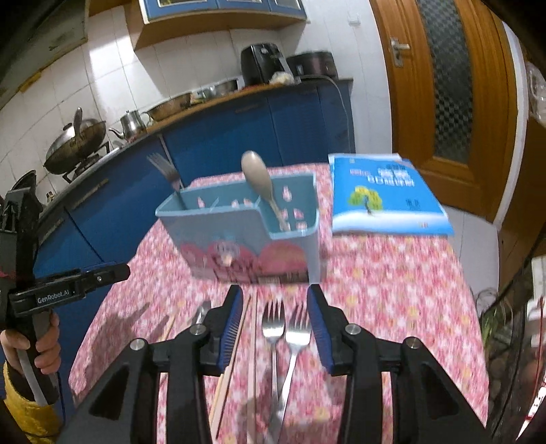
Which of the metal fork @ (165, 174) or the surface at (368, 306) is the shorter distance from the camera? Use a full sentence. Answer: Between the metal fork @ (165, 174) and the surface at (368, 306), the one more in the foreground is the surface at (368, 306).
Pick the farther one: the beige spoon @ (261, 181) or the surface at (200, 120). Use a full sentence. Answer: In terms of distance to the camera, between the beige spoon @ (261, 181) and the surface at (200, 120) the larger belongs to the surface at (200, 120).
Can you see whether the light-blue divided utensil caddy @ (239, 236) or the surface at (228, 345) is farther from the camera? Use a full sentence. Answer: Of the light-blue divided utensil caddy @ (239, 236) and the surface at (228, 345), the one with the larger depth is the light-blue divided utensil caddy @ (239, 236).
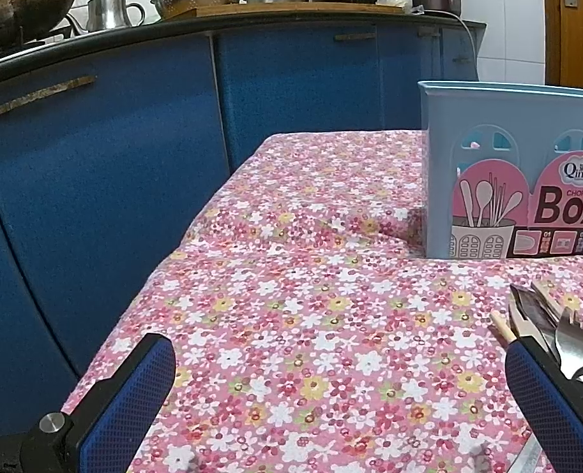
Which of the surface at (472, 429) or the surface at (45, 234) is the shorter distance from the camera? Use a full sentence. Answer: Between the surface at (472, 429) and the surface at (45, 234), the one more in the foreground is the surface at (472, 429).
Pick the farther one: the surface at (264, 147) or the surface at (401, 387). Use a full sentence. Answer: In terms of distance to the camera, between the surface at (264, 147) and the surface at (401, 387) the larger belongs to the surface at (264, 147).
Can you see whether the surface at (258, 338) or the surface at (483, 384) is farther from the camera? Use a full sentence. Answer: Of the surface at (258, 338) and the surface at (483, 384), the one with the larger depth is the surface at (258, 338).
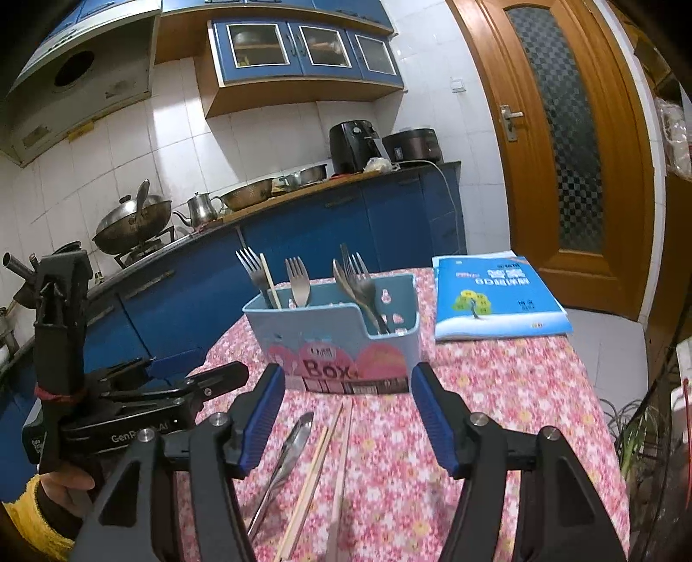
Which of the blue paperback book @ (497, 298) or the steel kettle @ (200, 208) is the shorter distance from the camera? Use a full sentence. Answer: Between the blue paperback book @ (497, 298) and the steel kettle @ (200, 208), the one more in the foreground is the blue paperback book.
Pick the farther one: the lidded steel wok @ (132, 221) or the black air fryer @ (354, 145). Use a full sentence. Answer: In terms of distance to the camera, between the lidded steel wok @ (132, 221) and the black air fryer @ (354, 145) the larger belongs to the black air fryer.
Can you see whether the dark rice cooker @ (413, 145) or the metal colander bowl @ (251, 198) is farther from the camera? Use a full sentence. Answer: Of the dark rice cooker @ (413, 145) and the metal colander bowl @ (251, 198), the one with the larger depth is the dark rice cooker.
